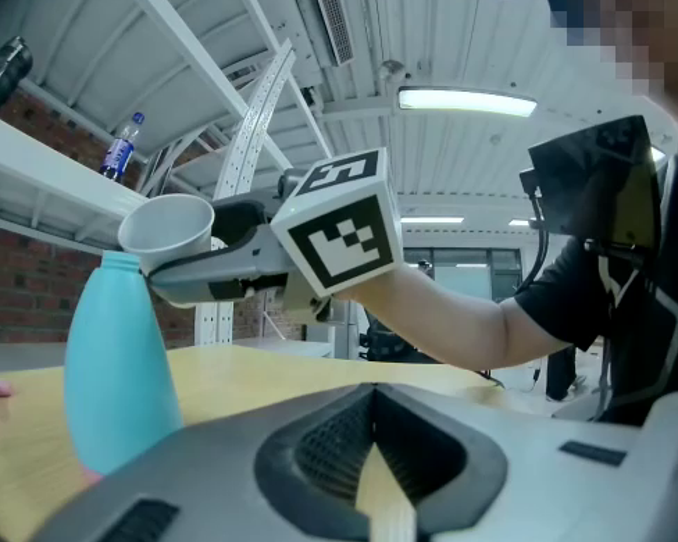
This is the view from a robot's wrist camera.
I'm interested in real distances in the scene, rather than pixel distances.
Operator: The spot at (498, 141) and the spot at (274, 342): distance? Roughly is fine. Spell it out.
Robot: Three hundred sixteen centimetres.
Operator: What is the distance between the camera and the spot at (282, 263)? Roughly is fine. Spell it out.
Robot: Fourteen centimetres.
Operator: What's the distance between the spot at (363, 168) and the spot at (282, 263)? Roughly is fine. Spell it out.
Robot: Eight centimetres.
